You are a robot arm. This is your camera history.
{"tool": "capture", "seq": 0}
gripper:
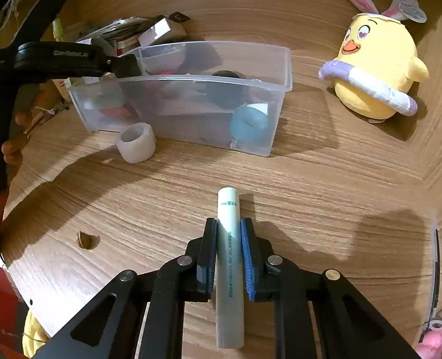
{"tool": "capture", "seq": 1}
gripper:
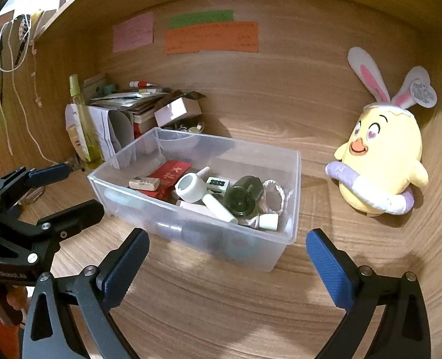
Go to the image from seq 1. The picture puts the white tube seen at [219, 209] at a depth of 23 centimetres.
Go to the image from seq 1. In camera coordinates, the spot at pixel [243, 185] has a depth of 24 centimetres.
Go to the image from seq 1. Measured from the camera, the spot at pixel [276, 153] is 27 centimetres away.
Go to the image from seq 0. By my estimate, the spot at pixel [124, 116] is 18 centimetres from the camera.
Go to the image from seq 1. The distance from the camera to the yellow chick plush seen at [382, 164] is 18 centimetres.
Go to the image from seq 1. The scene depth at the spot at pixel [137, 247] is 9 centimetres.
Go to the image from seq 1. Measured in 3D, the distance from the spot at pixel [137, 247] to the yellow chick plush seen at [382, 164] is 27 centimetres.
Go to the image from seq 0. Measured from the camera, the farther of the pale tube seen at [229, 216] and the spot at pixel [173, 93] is the spot at pixel [173, 93].
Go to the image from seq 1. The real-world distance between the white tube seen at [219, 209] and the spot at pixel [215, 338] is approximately 15 centimetres.
